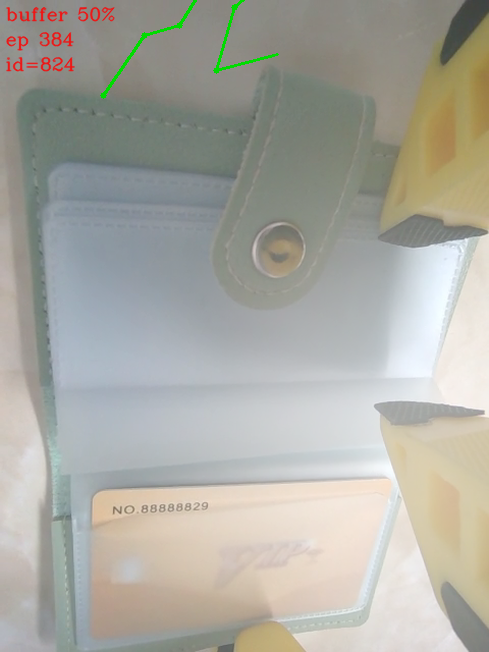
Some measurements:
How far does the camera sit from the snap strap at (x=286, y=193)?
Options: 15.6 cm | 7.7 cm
7.7 cm
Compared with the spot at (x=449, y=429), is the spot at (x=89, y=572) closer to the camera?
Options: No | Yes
No
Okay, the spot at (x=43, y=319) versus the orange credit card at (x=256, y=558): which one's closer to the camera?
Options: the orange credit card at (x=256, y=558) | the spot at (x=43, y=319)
the spot at (x=43, y=319)
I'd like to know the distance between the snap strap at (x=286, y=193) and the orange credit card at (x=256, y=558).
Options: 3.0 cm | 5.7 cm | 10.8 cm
10.8 cm
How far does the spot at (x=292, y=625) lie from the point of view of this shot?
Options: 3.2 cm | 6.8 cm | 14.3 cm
14.3 cm
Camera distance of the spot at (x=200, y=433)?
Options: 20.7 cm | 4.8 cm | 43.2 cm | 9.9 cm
9.9 cm
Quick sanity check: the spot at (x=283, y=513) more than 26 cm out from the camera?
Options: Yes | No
No
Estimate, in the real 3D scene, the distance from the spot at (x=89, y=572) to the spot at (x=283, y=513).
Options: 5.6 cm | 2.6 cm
5.6 cm
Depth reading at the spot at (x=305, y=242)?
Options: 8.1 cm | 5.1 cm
8.1 cm
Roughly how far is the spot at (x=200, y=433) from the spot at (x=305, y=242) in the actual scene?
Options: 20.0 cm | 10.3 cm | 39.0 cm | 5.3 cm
5.3 cm
